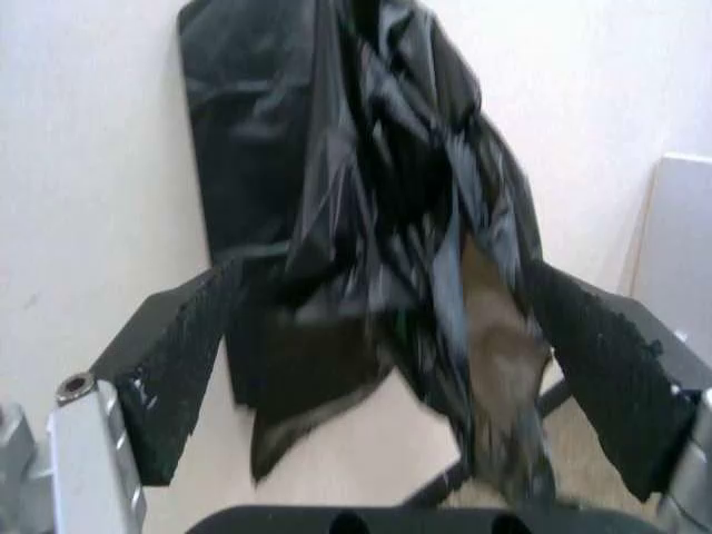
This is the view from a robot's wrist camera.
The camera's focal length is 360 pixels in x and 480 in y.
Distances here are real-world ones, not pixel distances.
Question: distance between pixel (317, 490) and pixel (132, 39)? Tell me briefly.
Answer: 0.49 meters or so.

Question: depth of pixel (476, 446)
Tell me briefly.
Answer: 0.29 meters, roughly.

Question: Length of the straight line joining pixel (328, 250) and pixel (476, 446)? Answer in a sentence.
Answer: They're about 0.17 meters apart.

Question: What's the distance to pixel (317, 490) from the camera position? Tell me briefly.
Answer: Looks like 0.55 meters.

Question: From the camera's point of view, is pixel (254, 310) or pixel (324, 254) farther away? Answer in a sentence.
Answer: It's pixel (254, 310).

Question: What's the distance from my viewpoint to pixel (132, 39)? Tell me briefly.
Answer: Maybe 0.31 meters.

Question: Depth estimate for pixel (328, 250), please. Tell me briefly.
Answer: Close to 0.27 meters.

